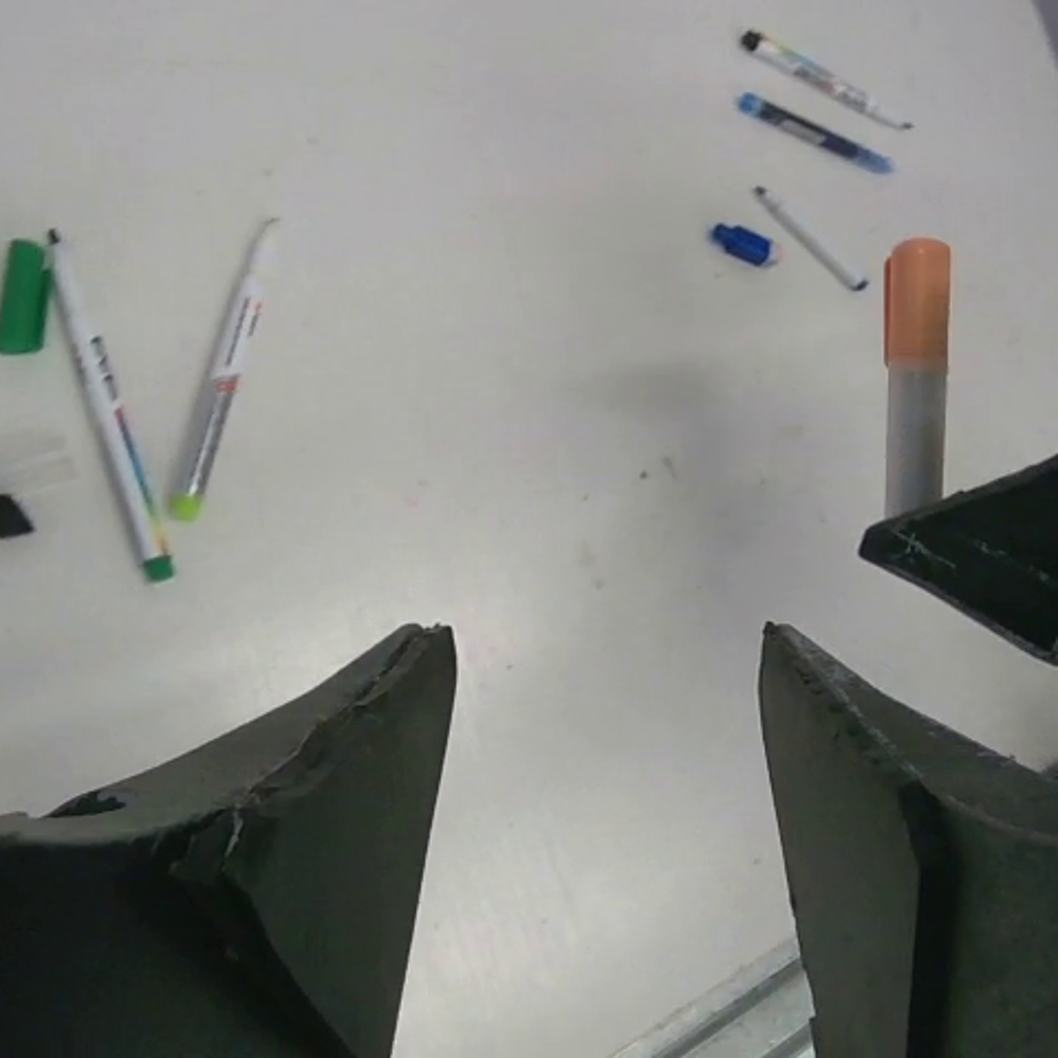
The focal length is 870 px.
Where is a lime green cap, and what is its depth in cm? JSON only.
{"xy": [184, 505], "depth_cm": 31.7}
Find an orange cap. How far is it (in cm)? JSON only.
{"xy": [918, 265], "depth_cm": 30.2}
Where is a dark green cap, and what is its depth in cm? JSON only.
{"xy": [25, 287], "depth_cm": 30.1}
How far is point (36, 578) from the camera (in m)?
0.293
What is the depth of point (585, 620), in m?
0.390
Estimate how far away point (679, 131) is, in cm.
47.5
